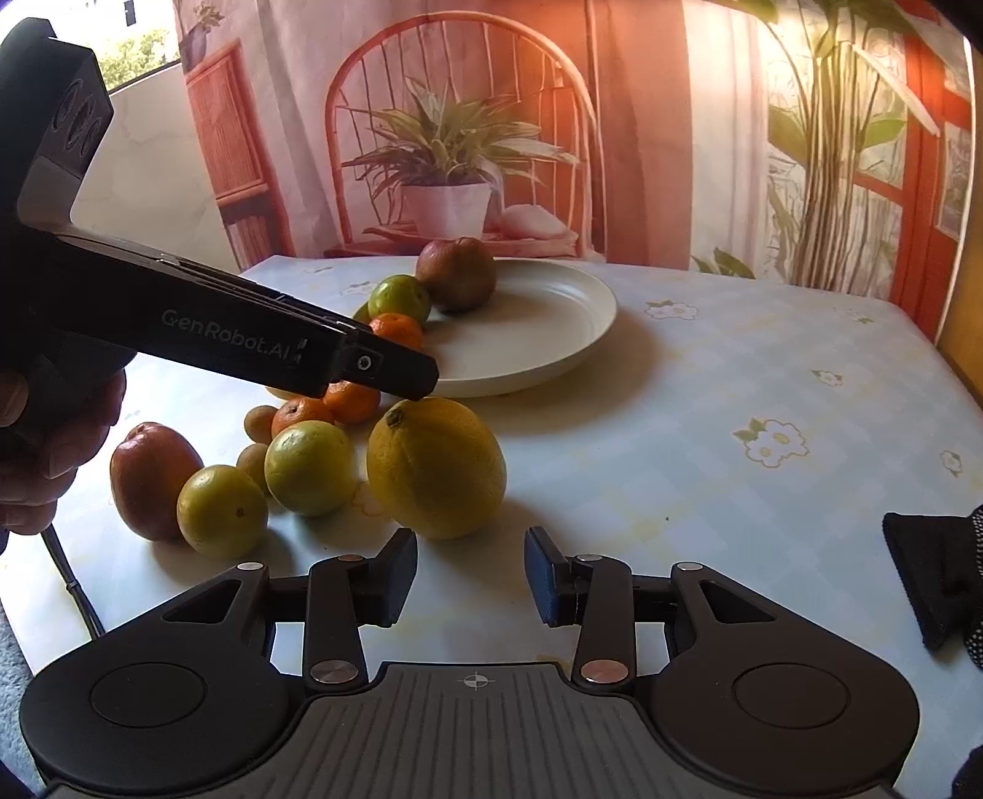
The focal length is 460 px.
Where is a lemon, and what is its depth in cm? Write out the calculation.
Location: (435, 461)
Opposite edges: (384, 416), (488, 520)
Span in the image = √((488 - 384)² + (520 - 416)²) = 147 px
True span ≈ 5.2 cm
Depth = focal length × true span / span in the image = 460 × 5.2 / 147 = 16.3 cm
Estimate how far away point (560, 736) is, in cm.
4.6
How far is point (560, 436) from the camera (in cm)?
24.7
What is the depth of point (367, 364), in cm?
15.4
